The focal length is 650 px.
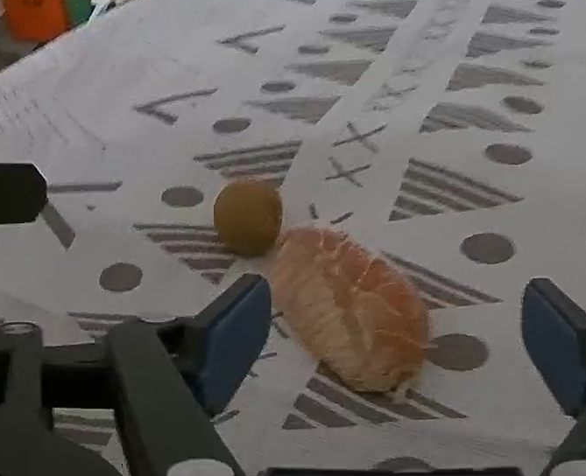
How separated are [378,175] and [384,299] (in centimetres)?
8.0

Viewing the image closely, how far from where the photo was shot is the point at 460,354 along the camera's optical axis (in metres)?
0.192

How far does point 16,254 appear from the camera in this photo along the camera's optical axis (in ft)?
0.845

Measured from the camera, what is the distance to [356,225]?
9.65 inches

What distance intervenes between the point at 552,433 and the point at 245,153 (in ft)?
0.574

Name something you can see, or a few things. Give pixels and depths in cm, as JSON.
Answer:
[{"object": "patterned desk", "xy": [463, 45], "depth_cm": 34.4}, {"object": "little green-brown kiwi", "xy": [249, 217], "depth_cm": 23.3}]

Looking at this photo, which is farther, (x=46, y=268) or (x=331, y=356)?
(x=46, y=268)

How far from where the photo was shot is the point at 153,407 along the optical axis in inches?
2.95

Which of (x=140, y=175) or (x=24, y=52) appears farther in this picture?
(x=24, y=52)

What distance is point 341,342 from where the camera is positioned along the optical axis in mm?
194

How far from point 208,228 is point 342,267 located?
0.225 feet

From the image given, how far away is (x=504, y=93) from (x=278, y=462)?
204 millimetres

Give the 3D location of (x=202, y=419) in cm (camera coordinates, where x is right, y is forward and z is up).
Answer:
(-1.1, 7.3, -2.1)

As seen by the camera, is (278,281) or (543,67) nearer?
(278,281)

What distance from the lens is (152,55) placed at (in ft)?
1.287

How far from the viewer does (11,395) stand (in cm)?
7.6

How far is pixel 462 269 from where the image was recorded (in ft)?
0.718

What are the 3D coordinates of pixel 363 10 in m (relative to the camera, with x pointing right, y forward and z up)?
(0.044, 0.400, 0.145)
